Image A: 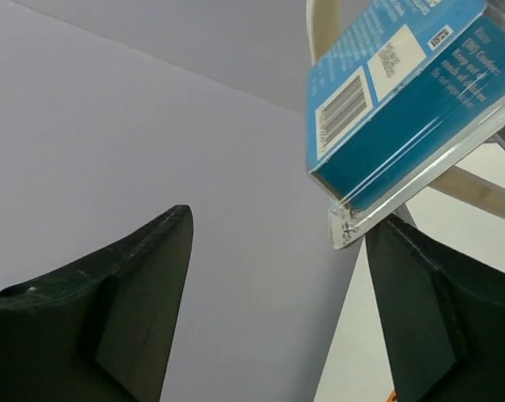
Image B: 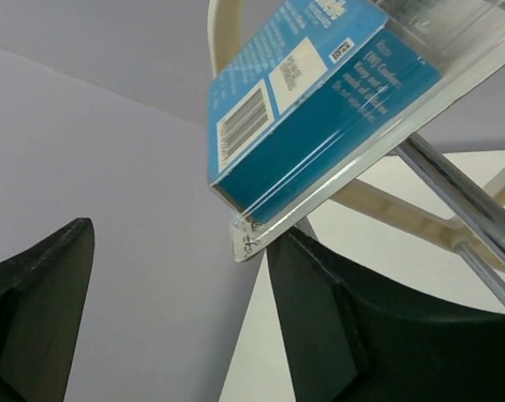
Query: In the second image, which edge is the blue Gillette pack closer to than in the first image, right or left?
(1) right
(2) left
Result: 2
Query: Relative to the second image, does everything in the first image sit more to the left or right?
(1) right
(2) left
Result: 1
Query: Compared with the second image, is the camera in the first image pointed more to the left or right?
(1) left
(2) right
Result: 1
